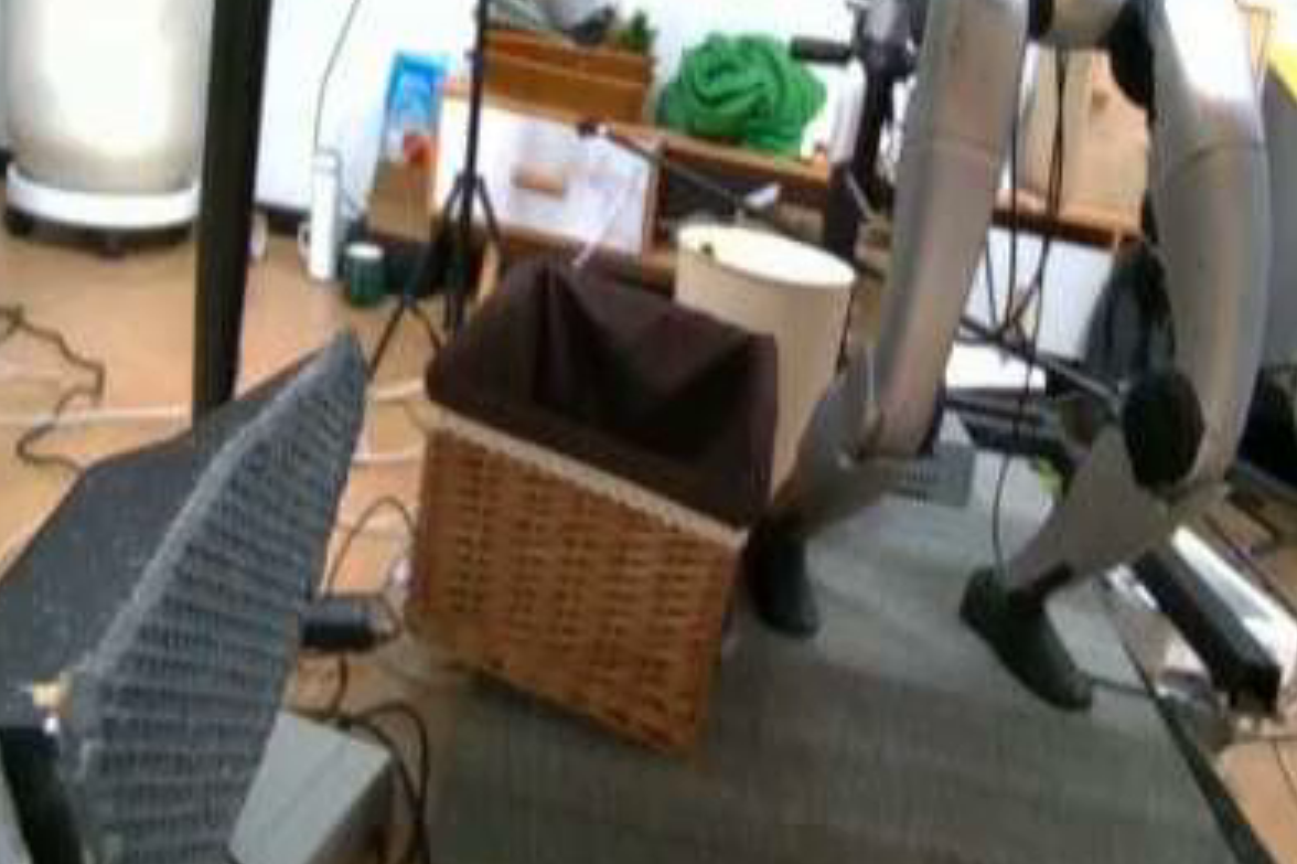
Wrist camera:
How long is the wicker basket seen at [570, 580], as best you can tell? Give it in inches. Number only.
11.3
